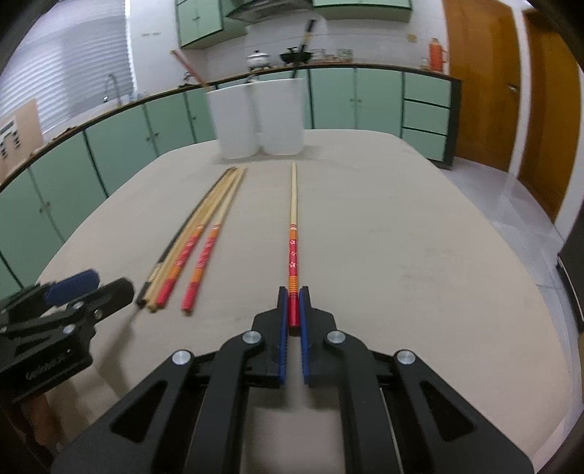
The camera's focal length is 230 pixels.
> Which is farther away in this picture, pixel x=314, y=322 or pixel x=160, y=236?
Pixel x=160, y=236
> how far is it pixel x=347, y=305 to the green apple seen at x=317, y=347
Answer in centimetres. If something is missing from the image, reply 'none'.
none
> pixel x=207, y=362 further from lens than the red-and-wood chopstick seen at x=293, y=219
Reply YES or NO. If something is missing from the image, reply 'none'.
NO
